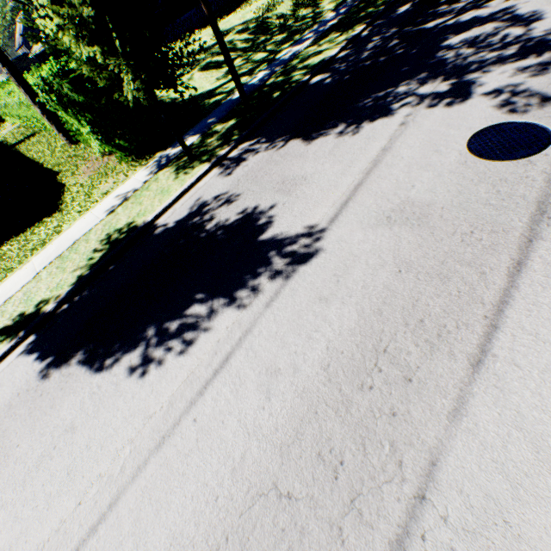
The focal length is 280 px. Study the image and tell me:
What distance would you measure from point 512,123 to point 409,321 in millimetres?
4322

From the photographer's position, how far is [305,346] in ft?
12.5

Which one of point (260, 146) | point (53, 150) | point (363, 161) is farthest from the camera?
point (53, 150)

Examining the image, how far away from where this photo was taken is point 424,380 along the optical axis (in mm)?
3078

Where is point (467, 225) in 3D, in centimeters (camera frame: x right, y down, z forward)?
(280, -72, 401)

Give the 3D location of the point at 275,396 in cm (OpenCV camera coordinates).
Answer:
(-1, 156, 355)

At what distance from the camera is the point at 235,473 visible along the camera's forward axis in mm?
3188

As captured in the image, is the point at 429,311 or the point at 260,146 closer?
the point at 429,311

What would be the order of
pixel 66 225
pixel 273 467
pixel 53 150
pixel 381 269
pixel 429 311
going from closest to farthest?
1. pixel 273 467
2. pixel 429 311
3. pixel 381 269
4. pixel 66 225
5. pixel 53 150

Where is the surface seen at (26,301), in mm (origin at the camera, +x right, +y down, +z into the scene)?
(-6382, 672, 7055)

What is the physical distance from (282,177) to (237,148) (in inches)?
106

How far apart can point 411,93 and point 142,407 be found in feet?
28.2

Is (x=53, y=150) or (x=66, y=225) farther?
(x=53, y=150)

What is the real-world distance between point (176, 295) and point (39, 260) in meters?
6.00

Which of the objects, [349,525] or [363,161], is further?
[363,161]

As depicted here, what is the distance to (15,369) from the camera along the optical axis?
5.76m

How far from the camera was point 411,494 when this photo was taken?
2582mm

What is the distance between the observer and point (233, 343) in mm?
4234

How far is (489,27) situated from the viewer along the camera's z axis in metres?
7.12

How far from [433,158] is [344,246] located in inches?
96.3

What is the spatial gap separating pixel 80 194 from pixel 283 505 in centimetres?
1214

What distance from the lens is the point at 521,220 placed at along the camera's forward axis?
3764mm

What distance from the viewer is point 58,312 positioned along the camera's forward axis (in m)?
6.48
